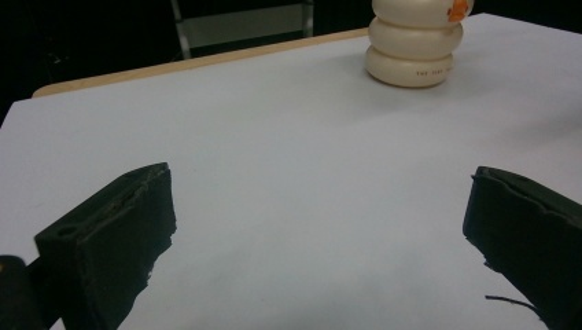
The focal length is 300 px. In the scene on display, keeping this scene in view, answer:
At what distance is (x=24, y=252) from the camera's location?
182 mm

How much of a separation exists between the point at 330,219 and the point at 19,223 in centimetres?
20.9

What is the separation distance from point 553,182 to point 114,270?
0.282 meters

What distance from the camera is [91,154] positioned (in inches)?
10.17

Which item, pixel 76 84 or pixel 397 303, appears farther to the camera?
pixel 76 84

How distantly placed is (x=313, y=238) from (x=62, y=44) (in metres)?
1.782

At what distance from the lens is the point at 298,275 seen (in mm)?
167

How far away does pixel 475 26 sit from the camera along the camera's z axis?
20.78 inches

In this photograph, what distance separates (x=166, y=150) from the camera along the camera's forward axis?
0.856 feet

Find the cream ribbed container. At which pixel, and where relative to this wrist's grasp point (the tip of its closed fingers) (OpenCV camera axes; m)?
[415,43], offset (0.120, -0.135, 0.197)

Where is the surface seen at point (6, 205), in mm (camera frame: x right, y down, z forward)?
(-205, 29, 213)

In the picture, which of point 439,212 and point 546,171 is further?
point 546,171

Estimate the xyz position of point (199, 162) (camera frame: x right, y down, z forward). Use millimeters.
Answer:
(-76, -2, 247)

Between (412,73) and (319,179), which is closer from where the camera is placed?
(319,179)

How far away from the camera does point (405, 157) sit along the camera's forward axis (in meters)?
0.247

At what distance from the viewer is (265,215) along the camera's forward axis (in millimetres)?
202

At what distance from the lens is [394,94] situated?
33.6 centimetres

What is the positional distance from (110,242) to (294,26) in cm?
199.5
